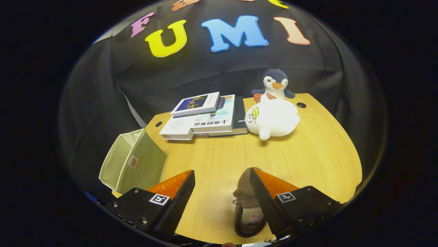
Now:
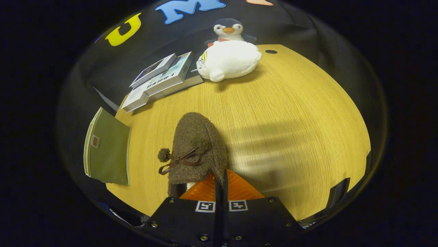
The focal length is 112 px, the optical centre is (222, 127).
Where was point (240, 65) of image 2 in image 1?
[284, 128]
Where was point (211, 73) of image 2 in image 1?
[260, 131]
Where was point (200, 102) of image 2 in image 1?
[246, 152]
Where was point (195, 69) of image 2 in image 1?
[243, 120]
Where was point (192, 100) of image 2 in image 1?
[238, 148]
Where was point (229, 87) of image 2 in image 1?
[270, 144]
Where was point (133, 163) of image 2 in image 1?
hidden
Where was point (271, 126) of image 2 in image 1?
[296, 177]
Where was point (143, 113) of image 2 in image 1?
[184, 145]
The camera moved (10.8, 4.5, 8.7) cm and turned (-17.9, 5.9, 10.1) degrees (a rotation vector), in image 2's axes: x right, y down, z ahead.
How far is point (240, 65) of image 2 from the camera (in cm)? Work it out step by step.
Match in image 1: (284, 128)
Lens distortion: too large to triangulate
Depth ≈ 24.0 cm
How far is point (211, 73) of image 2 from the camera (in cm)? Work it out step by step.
Match in image 1: (260, 131)
Lens distortion: too large to triangulate
Depth ≈ 26.7 cm
